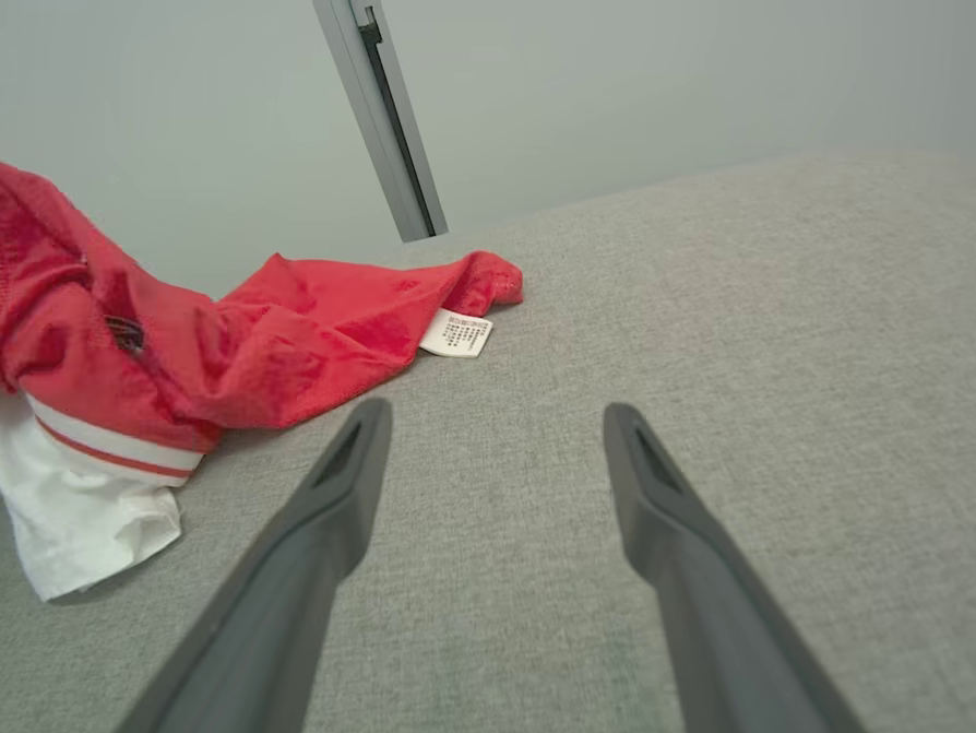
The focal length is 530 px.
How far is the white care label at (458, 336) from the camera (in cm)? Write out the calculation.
True size ≈ 3.0 cm
Endpoints: (427, 328), (485, 343)
Size in the image = √((485 - 427)² + (343 - 328)²) = 60 px
Distance from the camera = focal length × true size / size in the image = 530 × 3.0 / 60 = 26.5 cm
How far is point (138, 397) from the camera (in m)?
0.211
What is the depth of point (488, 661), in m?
0.148
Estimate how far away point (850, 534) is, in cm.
15.2
